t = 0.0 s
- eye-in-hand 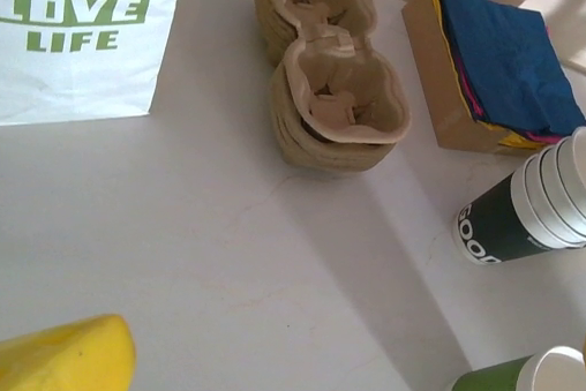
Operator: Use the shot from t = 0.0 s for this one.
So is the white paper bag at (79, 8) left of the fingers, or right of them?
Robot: left
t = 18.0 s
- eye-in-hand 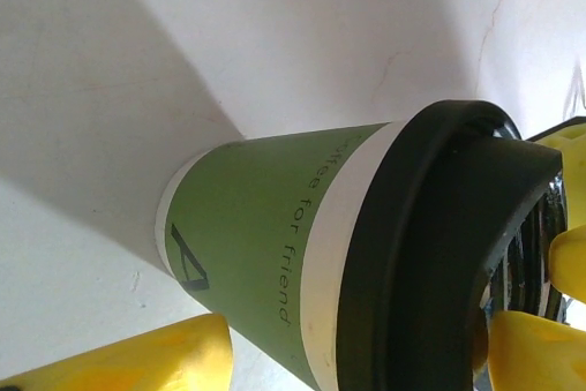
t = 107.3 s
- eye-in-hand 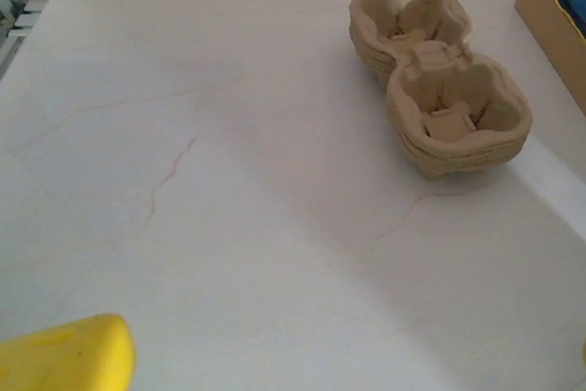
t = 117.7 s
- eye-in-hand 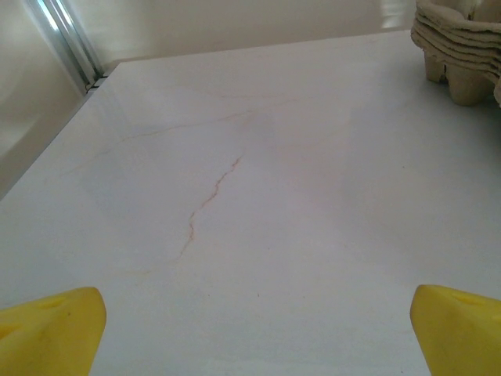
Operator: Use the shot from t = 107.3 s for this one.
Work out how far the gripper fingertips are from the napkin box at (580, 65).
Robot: 429 millimetres
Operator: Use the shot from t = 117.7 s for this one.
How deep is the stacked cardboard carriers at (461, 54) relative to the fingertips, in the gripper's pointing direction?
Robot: 168 millimetres
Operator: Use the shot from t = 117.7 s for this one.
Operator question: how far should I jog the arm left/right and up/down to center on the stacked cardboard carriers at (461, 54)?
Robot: right by 147 millimetres / up by 63 millimetres
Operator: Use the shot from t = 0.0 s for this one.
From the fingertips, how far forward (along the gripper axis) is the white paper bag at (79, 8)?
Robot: 177 millimetres
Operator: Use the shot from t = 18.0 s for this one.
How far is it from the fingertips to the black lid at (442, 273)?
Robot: 26 millimetres
